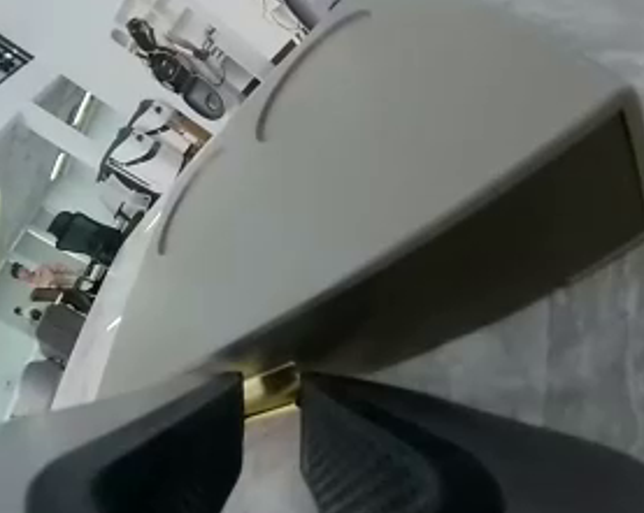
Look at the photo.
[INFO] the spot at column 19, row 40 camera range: 3.056 metres
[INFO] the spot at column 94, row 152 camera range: 3.627 metres
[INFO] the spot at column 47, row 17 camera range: 2.837 metres
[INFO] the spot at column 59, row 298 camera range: 2.482 metres
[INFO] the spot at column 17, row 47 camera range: 3.168 metres
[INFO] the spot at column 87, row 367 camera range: 0.478 metres
